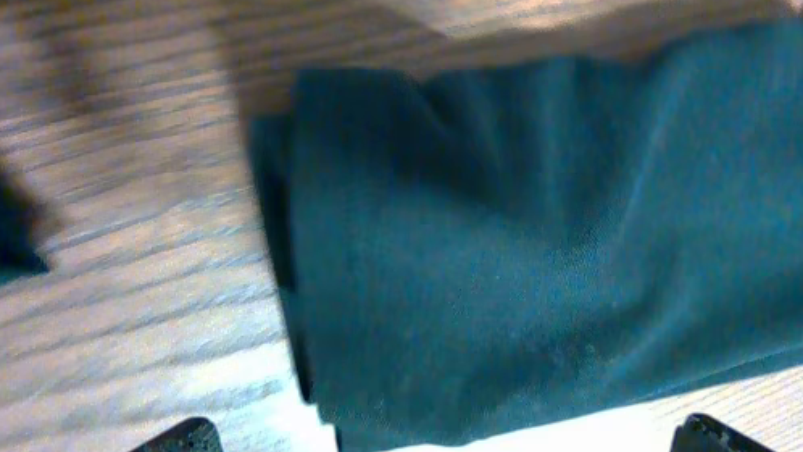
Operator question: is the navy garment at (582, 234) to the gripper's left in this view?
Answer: no
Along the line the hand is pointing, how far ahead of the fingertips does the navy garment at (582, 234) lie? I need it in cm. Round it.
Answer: roughly 10 centimetres
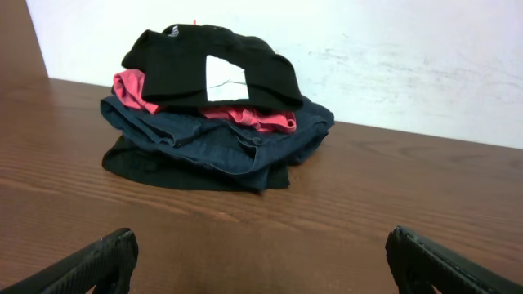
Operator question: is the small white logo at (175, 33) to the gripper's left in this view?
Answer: yes
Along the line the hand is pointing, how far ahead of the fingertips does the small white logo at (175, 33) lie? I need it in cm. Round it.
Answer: roughly 33 centimetres
